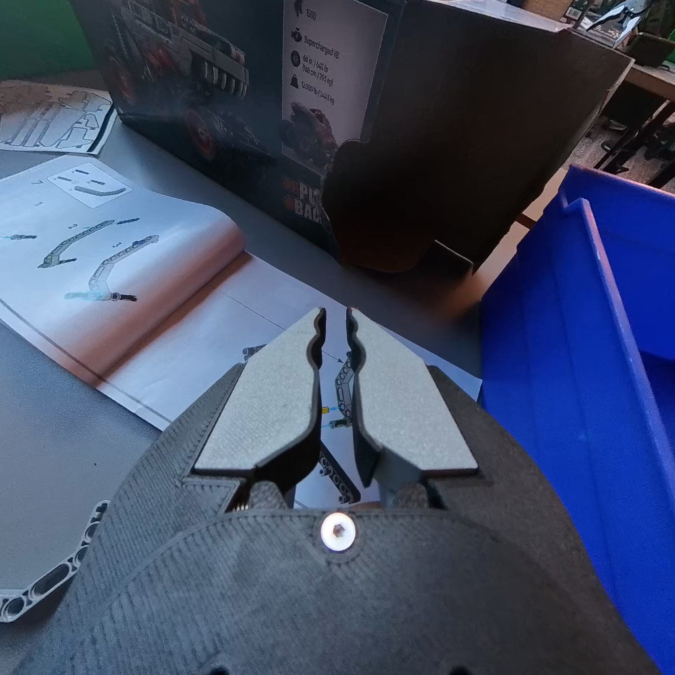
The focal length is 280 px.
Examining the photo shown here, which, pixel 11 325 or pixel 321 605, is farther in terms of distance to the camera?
pixel 11 325

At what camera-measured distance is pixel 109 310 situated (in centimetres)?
15.2

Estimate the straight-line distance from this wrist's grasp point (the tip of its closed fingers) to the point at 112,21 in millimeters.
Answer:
261

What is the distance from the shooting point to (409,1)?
11.1cm

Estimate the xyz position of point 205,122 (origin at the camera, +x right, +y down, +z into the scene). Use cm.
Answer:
(-9.8, -16.0, 21.0)

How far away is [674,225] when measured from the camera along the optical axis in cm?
16.4

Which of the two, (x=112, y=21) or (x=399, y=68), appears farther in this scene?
(x=112, y=21)

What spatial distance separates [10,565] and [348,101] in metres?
0.26

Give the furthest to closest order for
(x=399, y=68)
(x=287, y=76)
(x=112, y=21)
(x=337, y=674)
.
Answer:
(x=112, y=21) → (x=287, y=76) → (x=399, y=68) → (x=337, y=674)

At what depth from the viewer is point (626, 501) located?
0.08 metres

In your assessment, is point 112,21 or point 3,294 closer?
point 3,294

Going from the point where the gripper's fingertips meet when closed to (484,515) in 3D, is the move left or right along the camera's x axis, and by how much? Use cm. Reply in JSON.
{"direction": "right", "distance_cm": 3.0}

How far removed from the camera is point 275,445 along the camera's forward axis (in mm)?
69

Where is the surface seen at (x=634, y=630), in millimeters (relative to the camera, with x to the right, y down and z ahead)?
(75, 75, 72)

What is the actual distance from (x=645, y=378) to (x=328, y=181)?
0.582 ft

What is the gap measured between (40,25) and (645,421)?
520 mm

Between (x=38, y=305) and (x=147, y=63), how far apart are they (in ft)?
0.62

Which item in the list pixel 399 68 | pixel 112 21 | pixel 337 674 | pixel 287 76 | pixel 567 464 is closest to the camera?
pixel 337 674

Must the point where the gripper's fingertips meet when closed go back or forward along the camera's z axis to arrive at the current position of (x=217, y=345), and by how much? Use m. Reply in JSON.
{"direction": "forward", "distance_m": 0.023}

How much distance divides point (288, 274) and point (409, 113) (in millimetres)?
122

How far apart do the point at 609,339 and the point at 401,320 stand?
12.1 centimetres

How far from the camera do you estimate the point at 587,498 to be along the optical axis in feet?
0.31

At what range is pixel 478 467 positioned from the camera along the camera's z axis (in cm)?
6.5

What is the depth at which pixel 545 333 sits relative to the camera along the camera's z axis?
0.14 m

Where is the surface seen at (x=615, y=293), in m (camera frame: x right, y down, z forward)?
(0.103, -0.016, 0.105)

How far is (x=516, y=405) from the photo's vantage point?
0.15m

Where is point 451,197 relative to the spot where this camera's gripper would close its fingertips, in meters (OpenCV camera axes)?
(0.089, -0.095, 0.067)
